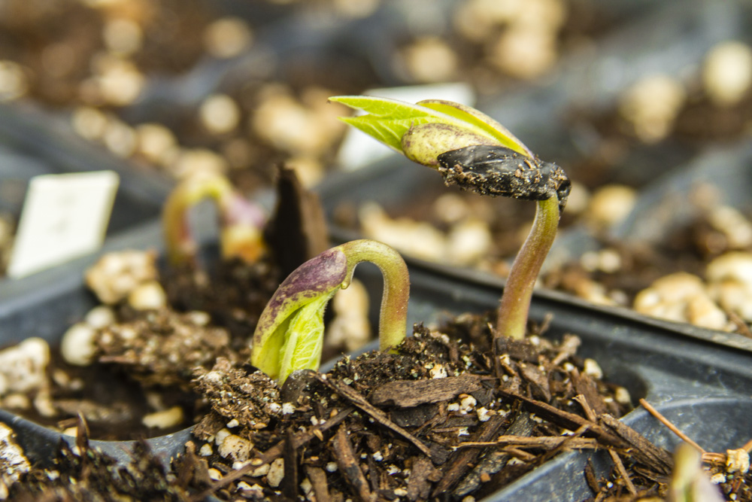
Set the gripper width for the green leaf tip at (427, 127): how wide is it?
roughly 0.7 centimetres
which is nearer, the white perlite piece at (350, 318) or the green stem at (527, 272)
the green stem
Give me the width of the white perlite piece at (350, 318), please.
roughly 0.5 centimetres
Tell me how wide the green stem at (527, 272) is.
roughly 0.3 centimetres
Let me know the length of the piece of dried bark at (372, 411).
roughly 1.5 centimetres
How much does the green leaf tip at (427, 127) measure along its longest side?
roughly 2.2 centimetres
